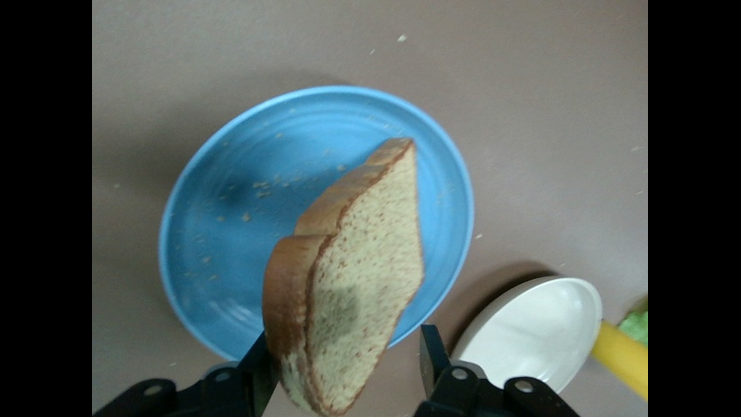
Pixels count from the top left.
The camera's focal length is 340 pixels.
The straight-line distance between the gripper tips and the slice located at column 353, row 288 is 28 mm.
